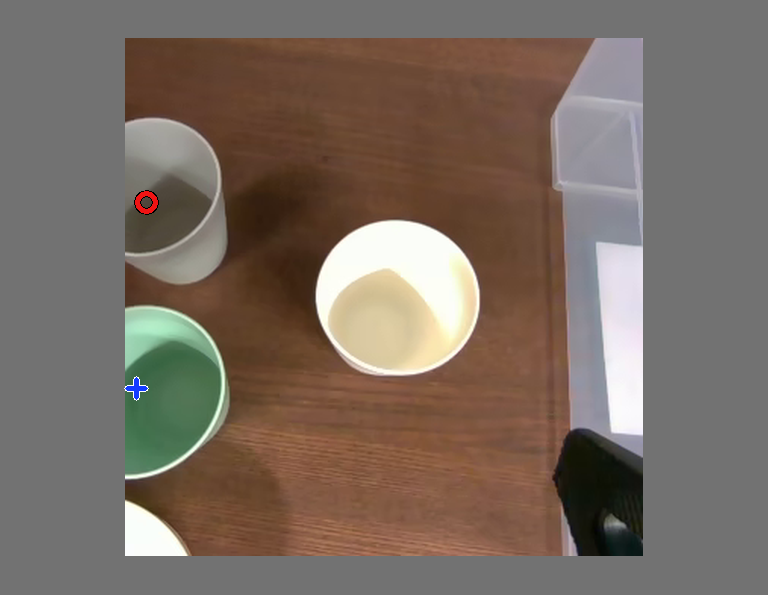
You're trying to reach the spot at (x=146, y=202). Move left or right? left
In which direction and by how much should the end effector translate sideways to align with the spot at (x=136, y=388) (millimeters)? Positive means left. +113
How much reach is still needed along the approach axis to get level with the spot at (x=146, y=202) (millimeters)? 232
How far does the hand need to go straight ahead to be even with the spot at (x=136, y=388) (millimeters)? 160
